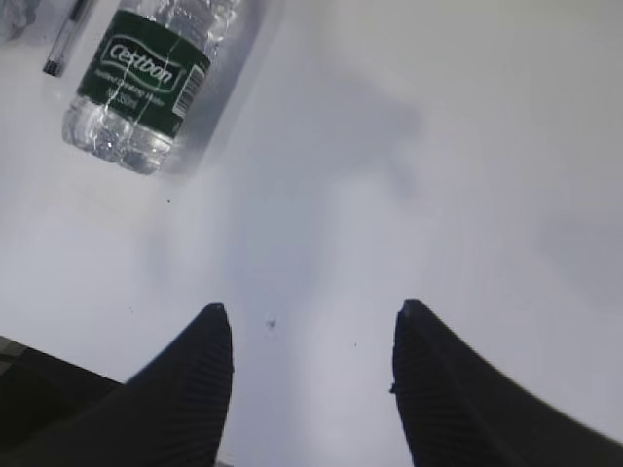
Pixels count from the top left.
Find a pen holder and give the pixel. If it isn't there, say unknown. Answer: unknown
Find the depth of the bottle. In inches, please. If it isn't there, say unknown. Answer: 10.5
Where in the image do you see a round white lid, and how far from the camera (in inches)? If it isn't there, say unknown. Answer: unknown
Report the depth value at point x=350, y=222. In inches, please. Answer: 12.5
